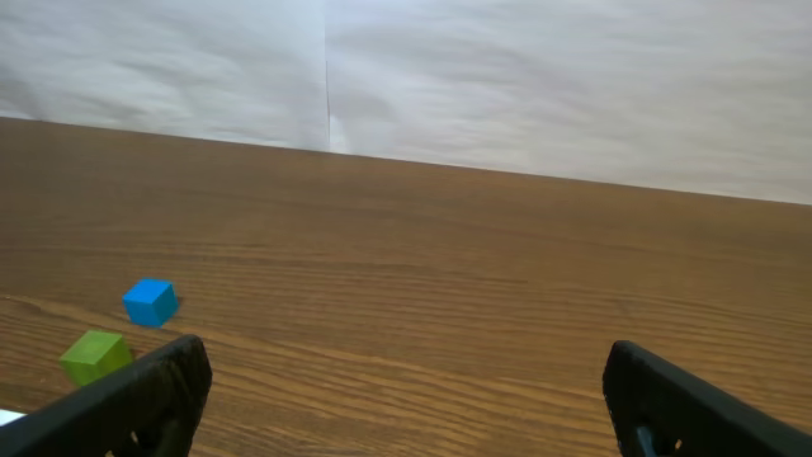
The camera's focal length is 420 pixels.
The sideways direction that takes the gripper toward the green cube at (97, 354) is left.
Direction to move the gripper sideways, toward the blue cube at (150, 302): left.
